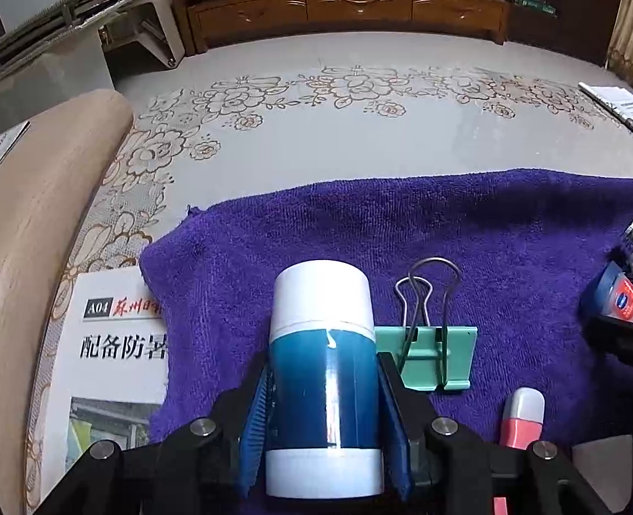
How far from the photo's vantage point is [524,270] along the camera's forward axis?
15.3 cm

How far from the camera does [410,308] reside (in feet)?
0.478

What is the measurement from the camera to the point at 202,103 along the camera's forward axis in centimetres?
29.2

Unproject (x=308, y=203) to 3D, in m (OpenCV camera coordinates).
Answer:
(-0.003, -0.023, 0.148)

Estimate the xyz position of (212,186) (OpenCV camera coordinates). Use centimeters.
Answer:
(-6.8, -4.7, 21.5)

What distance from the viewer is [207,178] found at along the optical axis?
0.722 ft

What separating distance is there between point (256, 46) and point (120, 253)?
1.718m

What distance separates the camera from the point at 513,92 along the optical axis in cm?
28.7

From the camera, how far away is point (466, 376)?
12.0 cm

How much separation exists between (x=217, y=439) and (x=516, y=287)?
5.81 inches

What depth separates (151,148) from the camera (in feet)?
0.832

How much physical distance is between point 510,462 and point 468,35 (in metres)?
2.185

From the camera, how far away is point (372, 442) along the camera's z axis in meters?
0.086

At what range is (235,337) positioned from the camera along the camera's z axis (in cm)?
12.2

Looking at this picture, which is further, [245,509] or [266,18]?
[266,18]

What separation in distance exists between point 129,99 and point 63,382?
5.312ft

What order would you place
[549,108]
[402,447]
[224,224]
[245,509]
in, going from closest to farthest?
[402,447]
[245,509]
[224,224]
[549,108]

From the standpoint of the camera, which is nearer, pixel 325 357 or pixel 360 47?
pixel 325 357

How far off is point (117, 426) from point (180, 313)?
7.1 cm

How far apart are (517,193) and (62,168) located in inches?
11.72

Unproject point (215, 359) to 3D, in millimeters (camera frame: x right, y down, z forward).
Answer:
(-34, 34, 108)

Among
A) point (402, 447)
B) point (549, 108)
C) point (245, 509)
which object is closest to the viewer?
point (402, 447)

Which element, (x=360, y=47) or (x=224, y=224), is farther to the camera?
(x=360, y=47)
